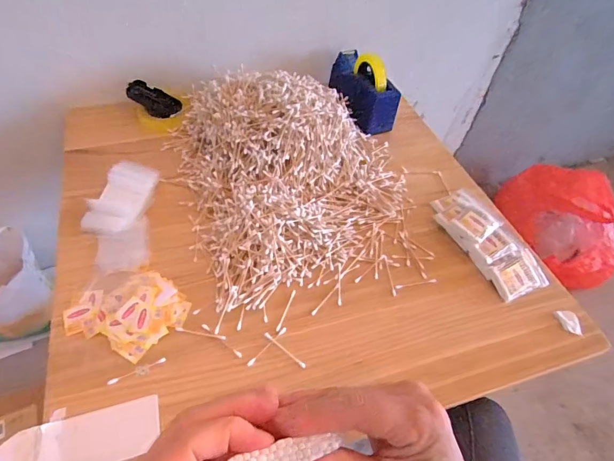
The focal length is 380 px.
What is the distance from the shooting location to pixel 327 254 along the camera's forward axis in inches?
25.36

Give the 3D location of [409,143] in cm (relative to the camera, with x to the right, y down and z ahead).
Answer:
(23.1, -19.7, 87.7)

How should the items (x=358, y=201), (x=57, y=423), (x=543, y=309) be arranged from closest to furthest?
(x=57, y=423) < (x=543, y=309) < (x=358, y=201)

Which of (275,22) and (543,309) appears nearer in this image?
(543,309)

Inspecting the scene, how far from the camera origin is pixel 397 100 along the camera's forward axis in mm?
856

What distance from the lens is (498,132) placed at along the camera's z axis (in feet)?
4.333

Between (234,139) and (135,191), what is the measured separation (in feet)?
0.665

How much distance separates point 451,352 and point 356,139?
18.34 inches

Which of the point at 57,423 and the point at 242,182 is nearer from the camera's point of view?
the point at 57,423

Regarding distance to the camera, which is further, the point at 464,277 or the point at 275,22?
the point at 275,22

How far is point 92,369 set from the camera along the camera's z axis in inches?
20.53

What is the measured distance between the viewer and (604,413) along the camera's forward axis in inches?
40.53

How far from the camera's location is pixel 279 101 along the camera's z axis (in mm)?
714

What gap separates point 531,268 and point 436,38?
2.390 ft

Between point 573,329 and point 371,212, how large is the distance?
369mm

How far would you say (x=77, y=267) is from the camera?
0.622m

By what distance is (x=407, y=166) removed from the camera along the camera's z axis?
2.806 ft

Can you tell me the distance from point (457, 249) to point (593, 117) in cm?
138.7

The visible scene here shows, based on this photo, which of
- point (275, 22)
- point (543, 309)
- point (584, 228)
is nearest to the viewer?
point (543, 309)

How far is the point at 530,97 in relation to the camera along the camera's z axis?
4.044 feet

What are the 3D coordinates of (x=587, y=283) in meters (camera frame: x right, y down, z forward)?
(0.825, 0.155, 1.150)

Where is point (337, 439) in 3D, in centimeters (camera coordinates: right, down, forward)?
(1.6, 11.0, 20.3)

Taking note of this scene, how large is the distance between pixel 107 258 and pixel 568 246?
127.1 centimetres
